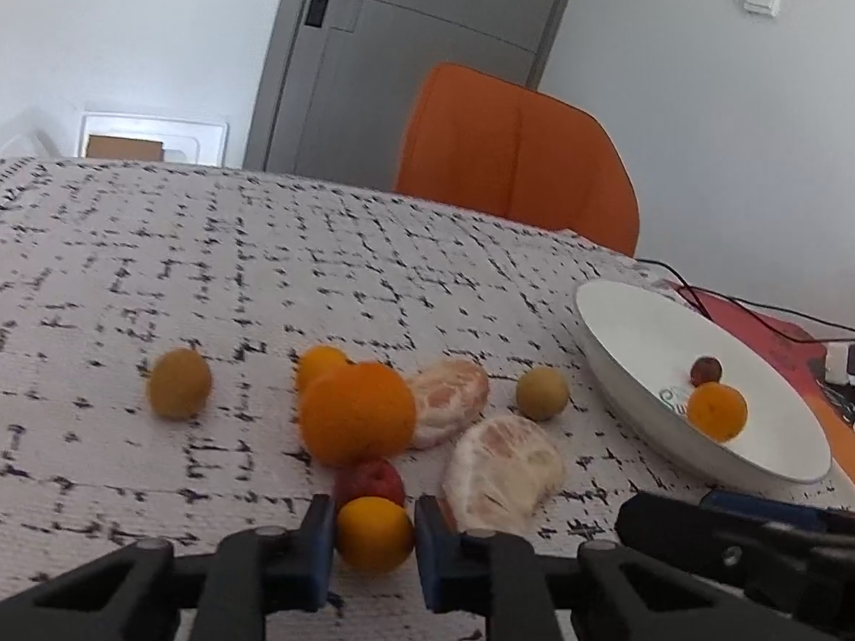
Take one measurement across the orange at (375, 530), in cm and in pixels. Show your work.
Physical span ≈ 2.0 cm
Endpoints: (375, 497), (375, 573)
Span in pixels = 573 - 497 = 76 px
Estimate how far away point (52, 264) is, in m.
0.258
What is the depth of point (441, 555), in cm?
10.5
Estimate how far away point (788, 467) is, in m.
0.265
